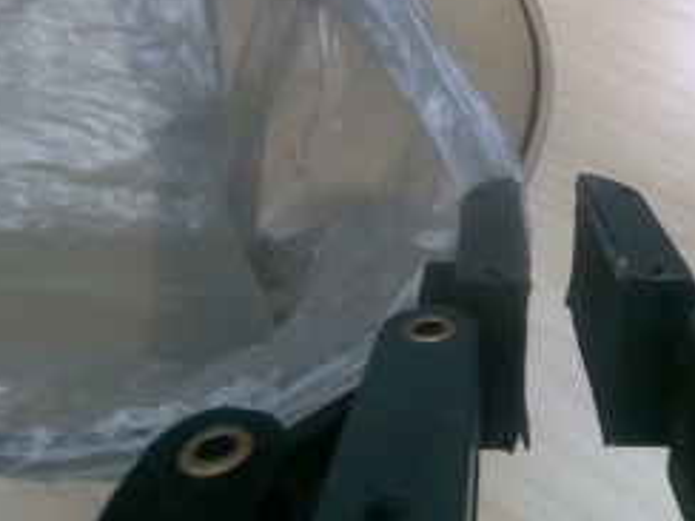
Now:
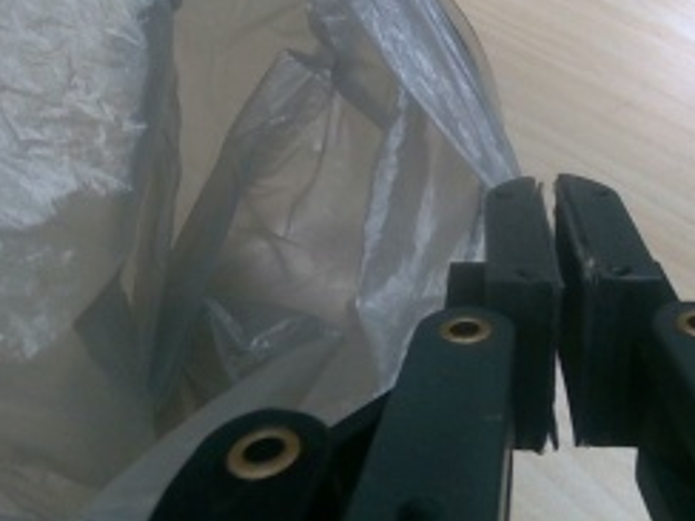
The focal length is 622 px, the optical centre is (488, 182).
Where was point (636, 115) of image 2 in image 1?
[650, 87]
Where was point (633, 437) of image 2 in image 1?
on the gripper
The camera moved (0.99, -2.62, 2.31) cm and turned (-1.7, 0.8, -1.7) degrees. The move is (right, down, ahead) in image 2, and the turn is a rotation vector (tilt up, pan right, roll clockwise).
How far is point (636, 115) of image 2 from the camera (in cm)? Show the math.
In image 1: (650, 87)
Lens distortion: small
Corrected for the turn = (650, 87) rotated by (1.7, -0.8, 1.7) degrees = (645, 73)
Shift in y = 73 - 115 = -42 px
Pixels from centre = 73 - 182 = -109 px
Depth = (focal length × move down - pixels from centre × move ahead) / shift = (622 × (-2.62) - (-109) × 2.31) / (-42) = (-1629.64 - (-251.79)) / (-42) = -1377.85 / (-42) = 32.8 cm
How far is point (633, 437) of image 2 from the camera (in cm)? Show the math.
In image 1: it moves with the camera, so can't triangulate
Depth by eye ≈ 7.8 cm
